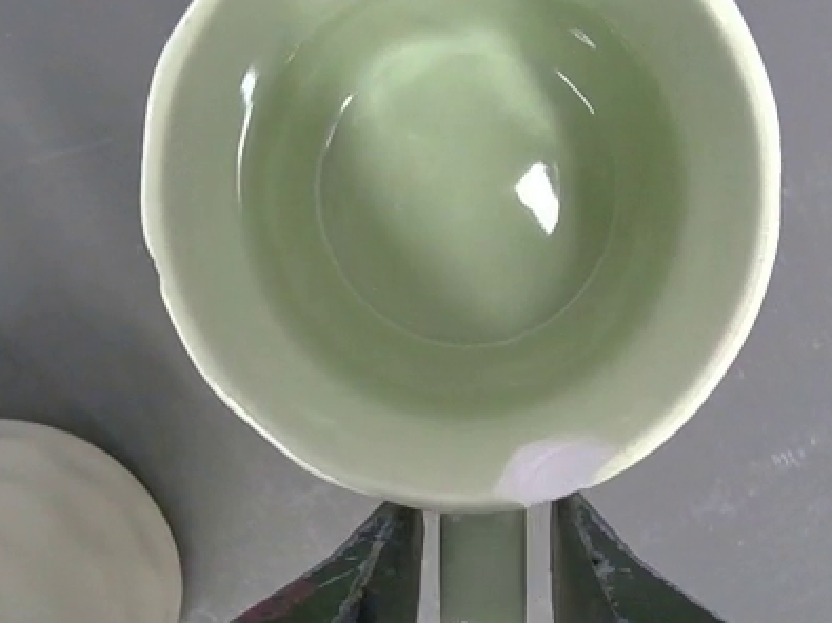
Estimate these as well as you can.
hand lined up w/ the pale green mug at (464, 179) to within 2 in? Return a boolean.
True
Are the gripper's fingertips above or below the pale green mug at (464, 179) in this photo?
Below
